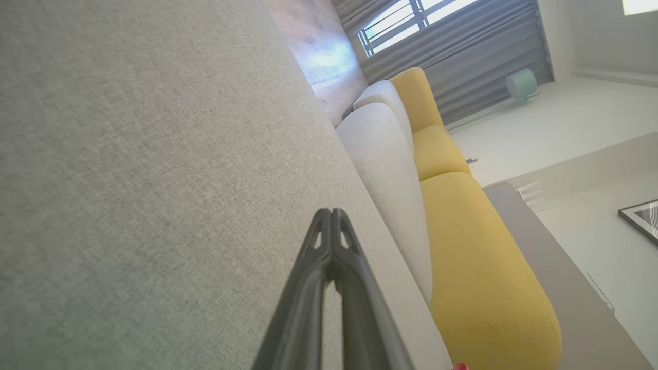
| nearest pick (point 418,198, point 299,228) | Point 299,228. |
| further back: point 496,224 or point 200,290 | Point 496,224. |
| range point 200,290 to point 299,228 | 4 inches. |
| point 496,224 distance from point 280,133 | 45 inches. |
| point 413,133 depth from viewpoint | 104 inches. |
